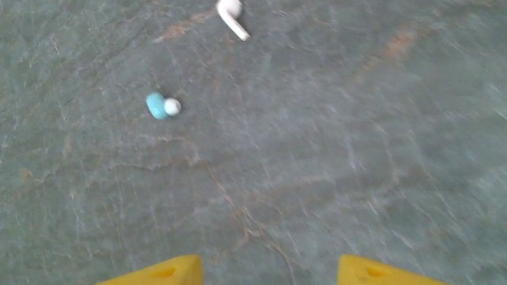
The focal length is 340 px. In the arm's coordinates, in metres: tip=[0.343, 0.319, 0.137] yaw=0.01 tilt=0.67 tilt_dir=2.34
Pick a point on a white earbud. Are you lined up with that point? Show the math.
White earbud: at (228, 6)
Where the gripper would land, going straight down: (365, 207)
Gap right in the image ≈ -0.088 m
Gap up in the image ≈ 0.132 m
Image right, in the arm's axes = (cos(yaw), sin(yaw)) = (cos(0.01), sin(0.01)) = (1.000, 0.010)
Image up, in the arm's axes = (-sin(yaw), cos(yaw)) = (-0.010, 1.000)
Move = gap right × image right + gap up × image up = -0.088 × (1.000, 0.010) + 0.132 × (-0.010, 1.000) = (-0.089, 0.131) m
Target = tip + move = (0.343, 0.319) + (-0.089, 0.131) = (0.254, 0.450) m
Length of the move = √((-0.089)² + 0.131²) = 0.158 m
Lined up (within 0.02 m)? 0.158 ≥ 0.02, so no
